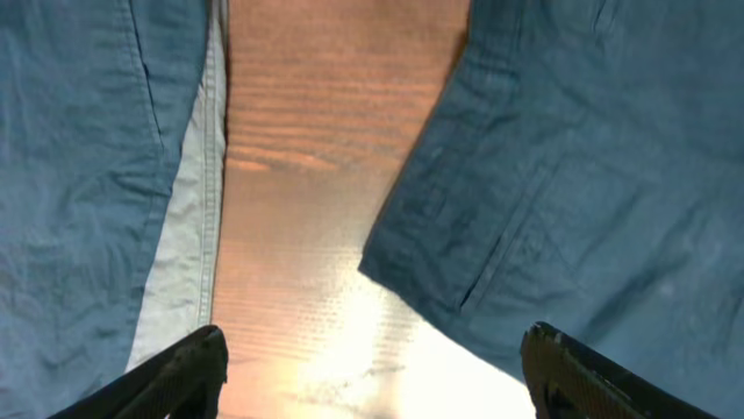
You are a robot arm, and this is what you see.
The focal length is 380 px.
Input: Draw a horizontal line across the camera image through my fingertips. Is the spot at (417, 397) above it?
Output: No.
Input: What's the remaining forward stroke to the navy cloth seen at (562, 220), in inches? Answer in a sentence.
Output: Along the gripper's pointing direction, the navy cloth seen at (562, 220) lies ahead of the fingertips by 8.3 in.
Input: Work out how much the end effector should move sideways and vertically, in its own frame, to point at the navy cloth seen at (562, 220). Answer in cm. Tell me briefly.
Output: The gripper should go 15.7 cm right and 7.5 cm down.
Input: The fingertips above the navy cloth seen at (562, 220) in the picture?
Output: No.
